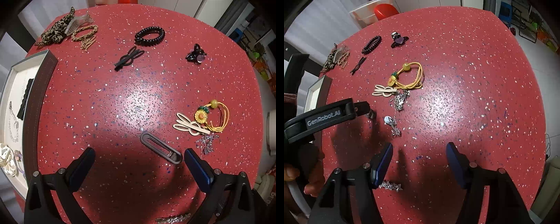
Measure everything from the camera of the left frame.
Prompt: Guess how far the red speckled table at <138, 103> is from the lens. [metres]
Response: Its depth is about 0.132 m.

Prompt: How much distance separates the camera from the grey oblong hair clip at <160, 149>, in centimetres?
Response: 12.4 cm or so.

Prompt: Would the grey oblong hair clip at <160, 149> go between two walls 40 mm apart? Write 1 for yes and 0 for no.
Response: 1

